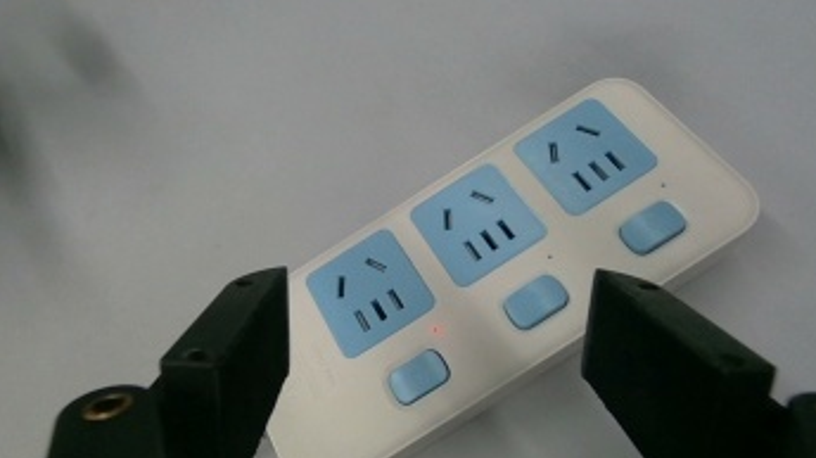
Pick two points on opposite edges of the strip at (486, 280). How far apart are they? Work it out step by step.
True size ≈ 7.0 cm
Endpoints: (427, 186), (539, 365)
Size in pixels = √((539 - 427)² + (365 - 186)²) = 211 px
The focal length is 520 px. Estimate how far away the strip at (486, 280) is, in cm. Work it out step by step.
Distance from the camera = focal length · true size / size in pixels = 520 · 7.0 / 211 = 17.3 cm
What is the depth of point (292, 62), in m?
0.259
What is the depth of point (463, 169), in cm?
18.0
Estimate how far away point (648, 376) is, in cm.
8.2
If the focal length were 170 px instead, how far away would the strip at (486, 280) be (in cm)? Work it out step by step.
Distance from the camera = focal length · true size / size in pixels = 170 · 7.0 / 211 = 5.6 cm
